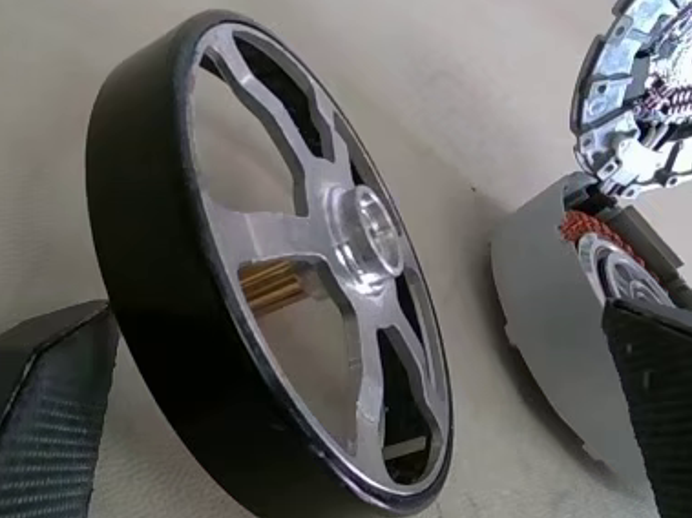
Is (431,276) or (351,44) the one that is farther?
(351,44)

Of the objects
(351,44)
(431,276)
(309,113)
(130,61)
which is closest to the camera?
(130,61)

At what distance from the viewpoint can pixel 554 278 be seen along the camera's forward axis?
0.613 feet

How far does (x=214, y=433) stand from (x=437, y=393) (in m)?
0.058

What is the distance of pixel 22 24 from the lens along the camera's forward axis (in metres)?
0.131

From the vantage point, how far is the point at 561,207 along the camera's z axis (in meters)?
0.198

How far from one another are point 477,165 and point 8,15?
0.165 m

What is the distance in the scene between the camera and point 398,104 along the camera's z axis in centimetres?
23.4

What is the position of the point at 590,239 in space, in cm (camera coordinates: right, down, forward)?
(7.1, -0.6, 21.5)

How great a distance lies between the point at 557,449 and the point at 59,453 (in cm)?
14.5

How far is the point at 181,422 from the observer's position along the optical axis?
0.089 m

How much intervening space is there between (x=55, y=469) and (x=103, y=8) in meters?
0.111

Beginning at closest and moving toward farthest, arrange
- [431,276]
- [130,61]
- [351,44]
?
[130,61] < [431,276] < [351,44]

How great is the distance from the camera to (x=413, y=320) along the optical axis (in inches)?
5.73

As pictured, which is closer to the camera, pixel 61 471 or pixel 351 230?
pixel 61 471

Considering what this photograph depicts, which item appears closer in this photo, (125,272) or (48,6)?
(125,272)

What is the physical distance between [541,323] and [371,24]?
0.126 metres

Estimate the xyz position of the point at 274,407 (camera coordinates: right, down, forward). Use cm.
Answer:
(-0.9, 1.8, 8.6)

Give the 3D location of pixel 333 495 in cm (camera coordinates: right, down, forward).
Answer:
(-0.2, 3.2, 9.6)

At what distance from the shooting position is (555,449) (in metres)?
0.189

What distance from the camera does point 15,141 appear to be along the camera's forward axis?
117 mm

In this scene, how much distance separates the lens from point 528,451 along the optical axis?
0.588ft
